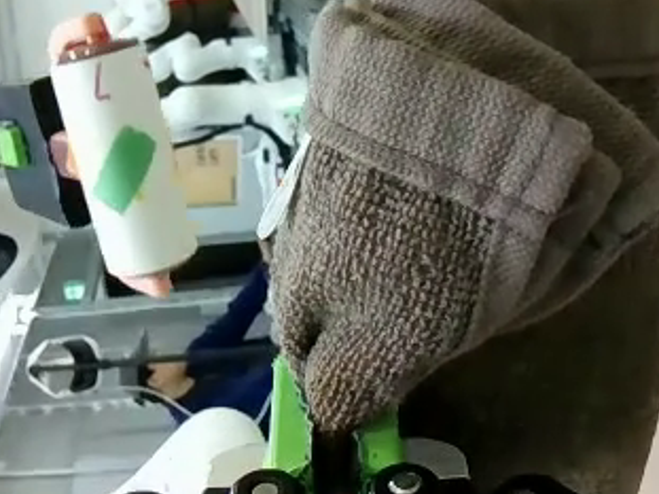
Q1. in the picture how much farther away the spot at x=551, y=469 is than the spot at x=594, y=185
A1. ~1.2 inches.

Q2. in the picture how much farther away the spot at x=640, y=24 is than the spot at x=388, y=486
A2. ~0.9 inches.

Q3. in the picture how much farther away the spot at x=24, y=9 is than the spot at x=619, y=442
A3. ~190.6 inches.

Q4. How far are the spot at x=551, y=469 and the spot at x=24, y=9 from each other?
A4. ~219.6 inches.

Q5. From the camera, how far is the spot at x=111, y=429?
A5. ~167.0 inches.

Q6. Estimate how far the spot at x=594, y=185 lies from the spot at x=388, y=486 in the physical scene.
A6. ~2.0 inches.

